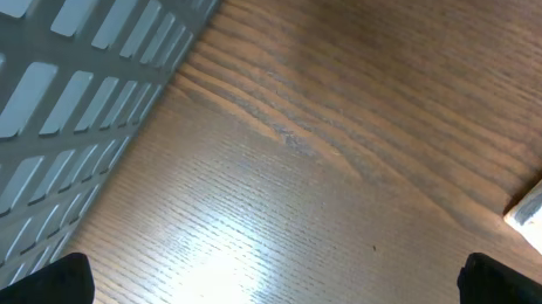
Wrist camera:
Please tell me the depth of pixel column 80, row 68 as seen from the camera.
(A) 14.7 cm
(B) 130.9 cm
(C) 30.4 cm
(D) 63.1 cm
(A) 14.7 cm

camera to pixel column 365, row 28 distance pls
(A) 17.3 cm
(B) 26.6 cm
(B) 26.6 cm

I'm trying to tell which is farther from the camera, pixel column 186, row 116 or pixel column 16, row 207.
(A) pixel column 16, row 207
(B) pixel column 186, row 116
(B) pixel column 186, row 116

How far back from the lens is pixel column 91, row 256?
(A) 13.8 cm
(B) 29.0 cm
(B) 29.0 cm

